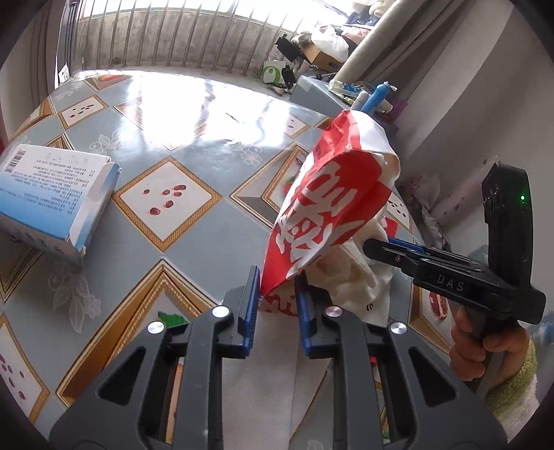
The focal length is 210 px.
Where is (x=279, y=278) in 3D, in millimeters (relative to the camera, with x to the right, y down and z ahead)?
(0, 28, 99)

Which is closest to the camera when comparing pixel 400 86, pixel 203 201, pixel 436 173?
pixel 203 201

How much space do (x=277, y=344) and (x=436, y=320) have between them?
21.3 centimetres

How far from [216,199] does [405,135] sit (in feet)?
4.441

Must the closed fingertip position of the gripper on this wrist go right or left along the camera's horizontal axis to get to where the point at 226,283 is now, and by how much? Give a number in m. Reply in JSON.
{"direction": "left", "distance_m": 0.034}

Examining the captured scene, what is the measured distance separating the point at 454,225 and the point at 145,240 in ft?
6.112

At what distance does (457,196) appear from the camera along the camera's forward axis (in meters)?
1.103

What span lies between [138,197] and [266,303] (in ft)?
0.407

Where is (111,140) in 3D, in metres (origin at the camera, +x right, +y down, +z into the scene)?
(-0.169, -0.081, 0.155)

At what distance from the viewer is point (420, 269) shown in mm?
127

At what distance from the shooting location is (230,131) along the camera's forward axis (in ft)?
0.750

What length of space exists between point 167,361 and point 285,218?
7.9cm

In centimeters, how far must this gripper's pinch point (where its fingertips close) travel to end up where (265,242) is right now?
3.8

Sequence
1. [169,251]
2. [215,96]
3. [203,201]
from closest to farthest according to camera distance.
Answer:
[169,251], [203,201], [215,96]

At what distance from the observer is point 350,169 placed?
0.071 metres

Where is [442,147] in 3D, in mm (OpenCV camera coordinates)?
(1092, -488, 1044)

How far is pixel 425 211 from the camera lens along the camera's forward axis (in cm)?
121.1

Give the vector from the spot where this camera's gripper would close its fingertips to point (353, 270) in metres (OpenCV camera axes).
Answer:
(0.052, 0.000, 0.008)

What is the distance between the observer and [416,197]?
4.069ft

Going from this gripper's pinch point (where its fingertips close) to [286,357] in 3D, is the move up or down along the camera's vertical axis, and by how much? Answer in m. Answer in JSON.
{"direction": "down", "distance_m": 0.054}

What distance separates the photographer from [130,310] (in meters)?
0.096

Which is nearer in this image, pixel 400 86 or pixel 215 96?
pixel 215 96

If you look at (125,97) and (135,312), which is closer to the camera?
(135,312)

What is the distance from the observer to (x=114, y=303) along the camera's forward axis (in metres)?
0.094

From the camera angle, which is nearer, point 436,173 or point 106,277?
point 106,277

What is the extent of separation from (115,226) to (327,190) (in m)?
0.141

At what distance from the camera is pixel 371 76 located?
983mm
